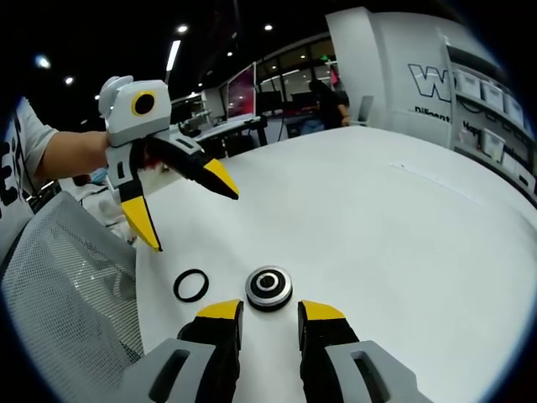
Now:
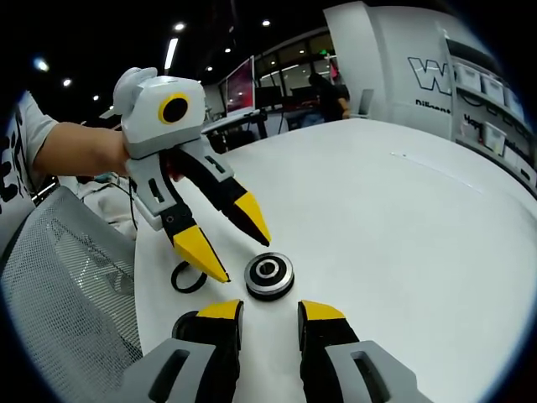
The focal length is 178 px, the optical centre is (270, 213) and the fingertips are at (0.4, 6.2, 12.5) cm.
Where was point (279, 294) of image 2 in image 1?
[278, 305]
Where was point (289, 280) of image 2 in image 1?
[288, 292]
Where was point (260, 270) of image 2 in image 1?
[260, 283]
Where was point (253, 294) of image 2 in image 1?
[254, 305]
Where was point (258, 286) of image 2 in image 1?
[258, 298]
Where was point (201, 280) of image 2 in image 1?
[203, 290]
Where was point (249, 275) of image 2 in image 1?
[250, 287]
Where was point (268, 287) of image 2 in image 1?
[268, 299]
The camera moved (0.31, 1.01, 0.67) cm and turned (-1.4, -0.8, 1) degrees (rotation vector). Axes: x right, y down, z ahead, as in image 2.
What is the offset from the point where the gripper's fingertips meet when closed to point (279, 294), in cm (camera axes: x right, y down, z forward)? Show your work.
Match in image 1: (278, 305)
Lens distortion: small
Without the rotation = (278, 305) rotated by (1.4, 0.8, -1) degrees = (282, 299)
Parallax in y = 299 - 294 = 5 px, too small to triangulate
Depth by eye ~ 13.4 cm
Right of the camera ~ 0.7 cm
Down from the camera ~ 6.5 cm
From the fingertips = (right, down, depth) - fingertips = (0.7, 6.5, 13.4) - (0.4, 6.2, 12.5) = (0.3, 0.3, 0.9) cm
Would the fingertips close on that exact spot? maybe
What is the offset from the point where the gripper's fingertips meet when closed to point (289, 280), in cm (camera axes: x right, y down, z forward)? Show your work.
Match in image 1: (288, 292)
Lens distortion: small
Without the rotation = (288, 292) rotated by (1.4, 0.8, -1) degrees = (292, 287)
Parallax in y = 287 - 280 = 7 px, too small to triangulate
Depth by eye ~ 13.5 cm
Right of the camera ~ 1.5 cm
Down from the camera ~ 5.3 cm
From the fingertips = (right, down, depth) - fingertips = (1.5, 5.3, 13.5) - (0.4, 6.2, 12.5) = (1.1, -0.9, 1.0) cm
Would the fingertips close on that exact spot? maybe
